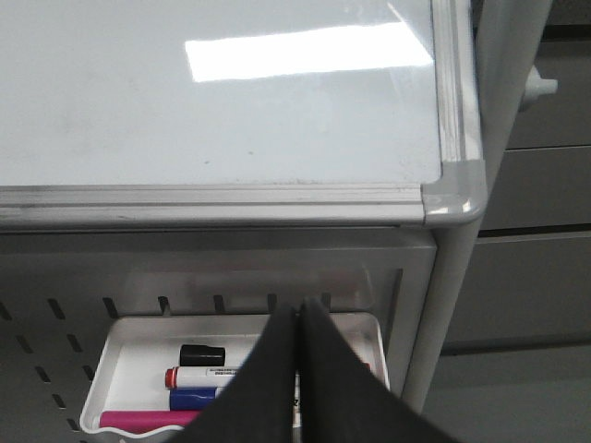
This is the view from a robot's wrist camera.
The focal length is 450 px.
Q: Teleop here — fingers closer to the grey stand post at [512, 23] or the small white tray at [142, 345]?
A: the grey stand post
